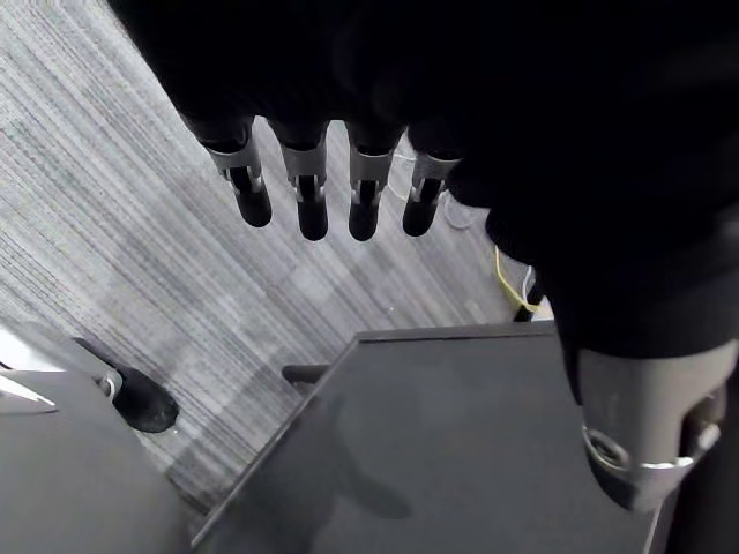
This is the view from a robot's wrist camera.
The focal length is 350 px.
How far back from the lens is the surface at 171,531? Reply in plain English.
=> The depth is 19.6 cm.
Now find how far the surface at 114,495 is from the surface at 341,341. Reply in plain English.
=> About 52.2 cm apart.
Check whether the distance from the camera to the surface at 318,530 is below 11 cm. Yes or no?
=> No
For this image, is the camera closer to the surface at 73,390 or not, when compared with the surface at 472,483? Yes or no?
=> No
